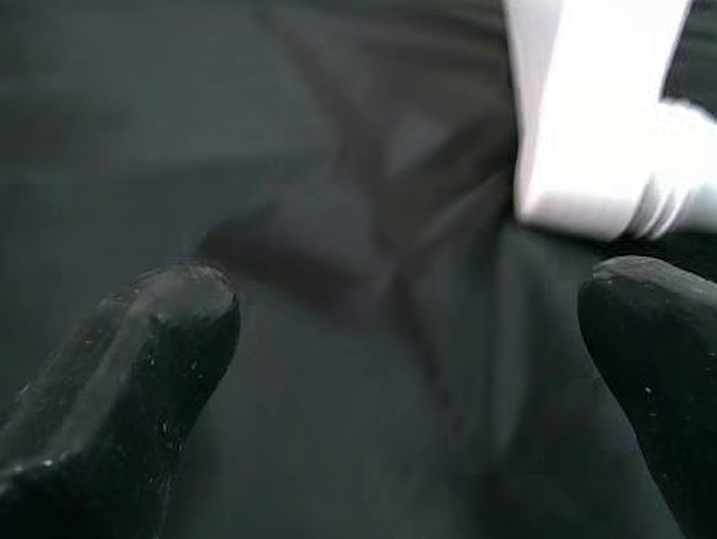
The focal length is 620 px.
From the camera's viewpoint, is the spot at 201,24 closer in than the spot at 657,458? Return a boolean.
false
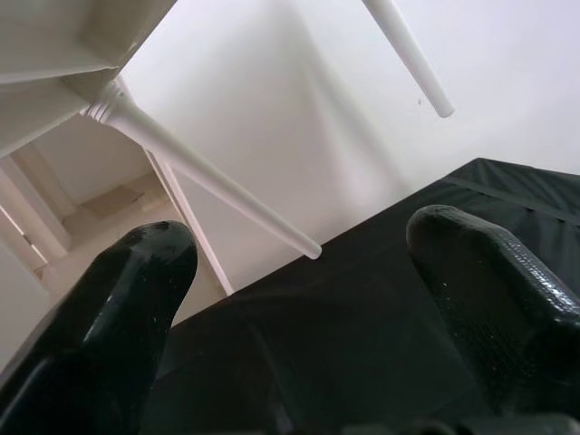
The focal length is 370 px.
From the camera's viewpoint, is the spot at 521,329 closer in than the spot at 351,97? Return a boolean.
true
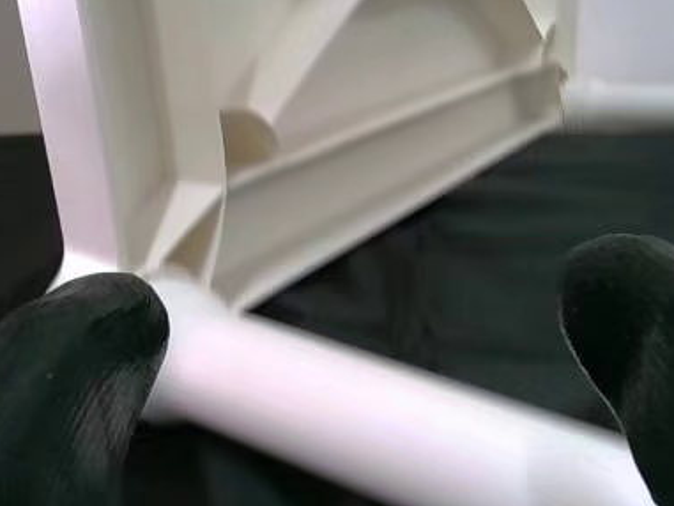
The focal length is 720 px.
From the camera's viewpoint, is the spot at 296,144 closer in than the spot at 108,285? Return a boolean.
false
